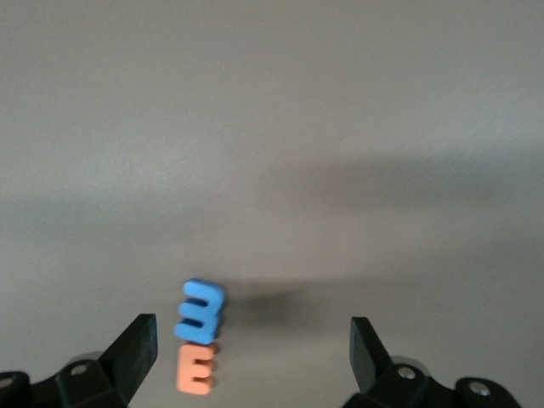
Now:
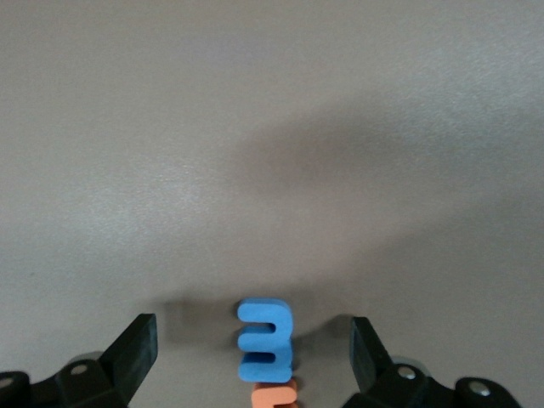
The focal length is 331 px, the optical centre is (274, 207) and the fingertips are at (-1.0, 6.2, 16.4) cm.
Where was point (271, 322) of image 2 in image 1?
[206, 299]
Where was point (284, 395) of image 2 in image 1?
[203, 353]
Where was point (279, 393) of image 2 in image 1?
[200, 351]
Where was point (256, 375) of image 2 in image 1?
[186, 335]
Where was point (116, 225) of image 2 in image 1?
[113, 202]
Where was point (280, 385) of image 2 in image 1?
[202, 345]
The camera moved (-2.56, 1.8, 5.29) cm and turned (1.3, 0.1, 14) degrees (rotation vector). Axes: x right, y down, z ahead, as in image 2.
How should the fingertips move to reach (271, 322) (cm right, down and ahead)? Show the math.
Match in image 1: (206, 299)
Lens distortion: small
With the camera's turn undone = (206, 299) rotated by (-1.3, -0.1, -14) degrees = (230, 321)
Shift in x = 230 - 271 = -41 px
Pixels from centre = 230 - 274 = -44 px
Depth = (focal length * move right - pixels from centre * move ahead) / shift = (331 * (-2.56) - (-44) * 5.29) / (-41) = (-847.36 - (-232.76)) / (-41) = -614.6 / (-41) = 15.0 cm
Right of the camera = (x - centre x) * depth / focal length = (271 - 274) * 15.0 / 331 = -0.1 cm
Down from the camera = (y - centre y) * depth / focal length = (322 - 207) * 15.0 / 331 = 5.2 cm
Offset = (right, down, depth) - fingertips = (-0.1, 5.2, 15.0) - (-1.0, 6.2, 16.4) = (0.9, -1.0, -1.4) cm
Between the fingers? maybe
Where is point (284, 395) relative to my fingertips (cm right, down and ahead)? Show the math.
Match in image 1: (203, 353)
Lens distortion: small
With the camera's turn undone = (203, 353) rotated by (-1.3, -0.1, -14) degrees = (240, 375)
Shift in x = 240 - 284 = -44 px
Pixels from centre = 240 - 274 = -34 px
Depth = (focal length * move right - pixels from centre * move ahead) / shift = (331 * (-2.56) - (-34) * 5.29) / (-44) = (-847.36 - (-179.86)) / (-44) = -667.5 / (-44) = 15.2 cm
Right of the camera = (x - centre x) * depth / focal length = (284 - 274) * 15.2 / 331 = 0.5 cm
Down from the camera = (y - centre y) * depth / focal length = (395 - 207) * 15.2 / 331 = 8.6 cm
Offset = (right, down, depth) - fingertips = (0.5, 8.6, 15.2) - (-1.0, 6.2, 16.4) = (1.5, 2.4, -1.2) cm
Between the fingers? no
